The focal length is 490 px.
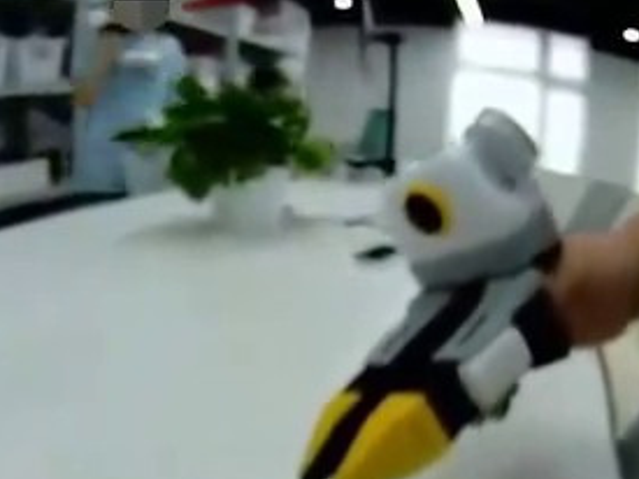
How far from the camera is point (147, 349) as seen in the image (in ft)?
1.370

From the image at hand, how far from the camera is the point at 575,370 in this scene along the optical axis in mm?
438

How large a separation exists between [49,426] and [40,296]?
318 mm

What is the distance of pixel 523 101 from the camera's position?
476.0 centimetres

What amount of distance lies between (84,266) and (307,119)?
0.485 m

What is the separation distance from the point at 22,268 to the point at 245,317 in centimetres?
42.9

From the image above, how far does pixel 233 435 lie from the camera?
0.299 m

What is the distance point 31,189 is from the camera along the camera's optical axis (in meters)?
2.348

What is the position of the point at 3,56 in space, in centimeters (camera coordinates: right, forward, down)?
(-136.6, 184.4, -94.8)

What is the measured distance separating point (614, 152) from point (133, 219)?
487.2 centimetres

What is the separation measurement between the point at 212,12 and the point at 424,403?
3.790 meters

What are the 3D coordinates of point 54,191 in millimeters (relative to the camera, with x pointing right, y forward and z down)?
(-1368, 2363, -324)

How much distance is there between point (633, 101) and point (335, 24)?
3.203m

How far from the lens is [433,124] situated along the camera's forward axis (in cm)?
516.2

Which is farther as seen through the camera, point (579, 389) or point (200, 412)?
point (579, 389)

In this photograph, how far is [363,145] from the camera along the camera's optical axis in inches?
86.92

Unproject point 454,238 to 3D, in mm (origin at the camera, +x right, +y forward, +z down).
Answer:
(65, 237, -3)

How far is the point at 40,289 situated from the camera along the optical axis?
58.1 centimetres

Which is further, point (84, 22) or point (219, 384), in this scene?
point (84, 22)

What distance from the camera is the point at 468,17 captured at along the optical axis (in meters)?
4.830

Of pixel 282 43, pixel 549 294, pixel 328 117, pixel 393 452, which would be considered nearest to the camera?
pixel 393 452

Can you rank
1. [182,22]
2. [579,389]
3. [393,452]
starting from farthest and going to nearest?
[182,22], [579,389], [393,452]

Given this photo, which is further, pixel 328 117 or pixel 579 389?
pixel 328 117
